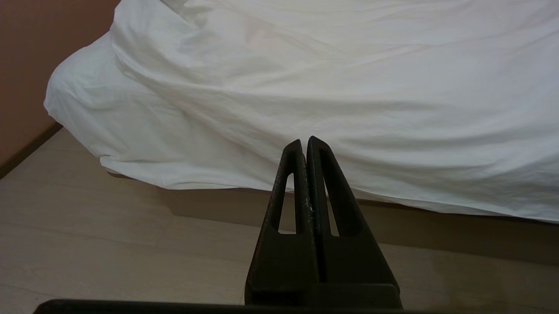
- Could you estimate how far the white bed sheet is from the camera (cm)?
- 41.6 centimeters
